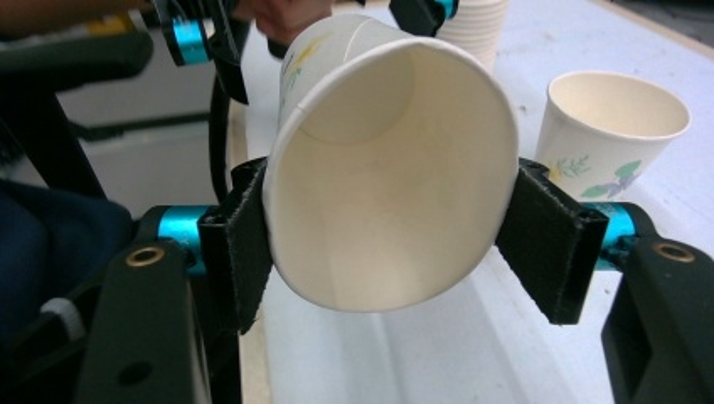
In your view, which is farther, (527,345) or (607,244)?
(527,345)

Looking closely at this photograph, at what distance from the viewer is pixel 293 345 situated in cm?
19.9

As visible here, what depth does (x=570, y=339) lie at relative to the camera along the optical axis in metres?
0.195

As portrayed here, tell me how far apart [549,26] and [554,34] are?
28 millimetres

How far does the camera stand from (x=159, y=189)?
1328 millimetres

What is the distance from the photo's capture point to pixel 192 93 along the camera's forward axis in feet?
5.846

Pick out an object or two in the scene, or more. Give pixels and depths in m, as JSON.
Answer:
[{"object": "cup", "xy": [388, 209], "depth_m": 0.125}]

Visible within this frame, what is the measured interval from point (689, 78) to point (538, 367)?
0.375 m

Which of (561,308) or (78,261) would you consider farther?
(78,261)

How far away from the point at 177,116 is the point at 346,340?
1.704 metres

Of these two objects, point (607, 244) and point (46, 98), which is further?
point (46, 98)

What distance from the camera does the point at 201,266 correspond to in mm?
72

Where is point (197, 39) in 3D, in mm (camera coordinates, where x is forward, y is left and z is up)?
(131, 57, 58)

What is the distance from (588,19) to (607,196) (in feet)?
1.281

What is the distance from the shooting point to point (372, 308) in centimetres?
10.3

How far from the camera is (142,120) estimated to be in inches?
63.64

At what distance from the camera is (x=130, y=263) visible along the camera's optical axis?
0.209ft

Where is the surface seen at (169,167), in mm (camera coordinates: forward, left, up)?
(1411, 725, 132)
